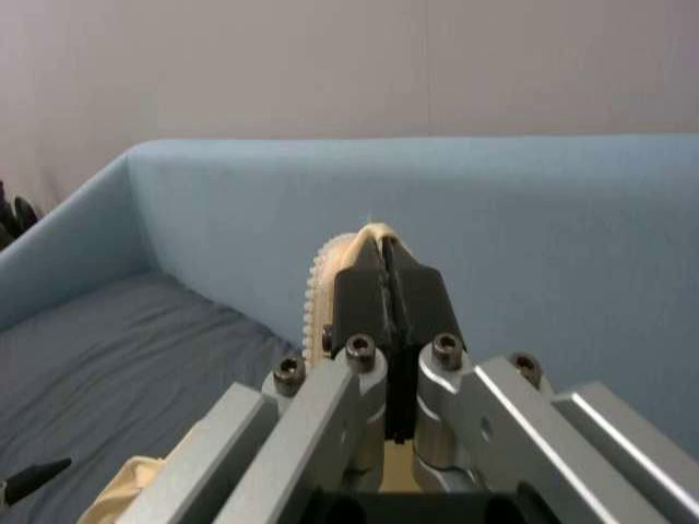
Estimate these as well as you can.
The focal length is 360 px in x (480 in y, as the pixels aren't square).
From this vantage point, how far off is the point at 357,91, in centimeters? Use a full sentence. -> The z-distance from the camera to the point at 357,91 is 78.5 centimeters.
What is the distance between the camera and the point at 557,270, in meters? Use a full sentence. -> The range from the camera to the point at 557,270 is 0.506 meters.
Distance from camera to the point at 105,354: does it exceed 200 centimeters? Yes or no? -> No.
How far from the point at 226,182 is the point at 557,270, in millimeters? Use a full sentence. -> Taking depth into account, the point at 557,270 and the point at 226,182 are 781 millimeters apart.
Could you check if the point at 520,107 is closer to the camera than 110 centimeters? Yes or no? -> Yes.
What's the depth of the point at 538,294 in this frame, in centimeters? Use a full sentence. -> The distance between the lens and the point at 538,294 is 53.0 centimeters.
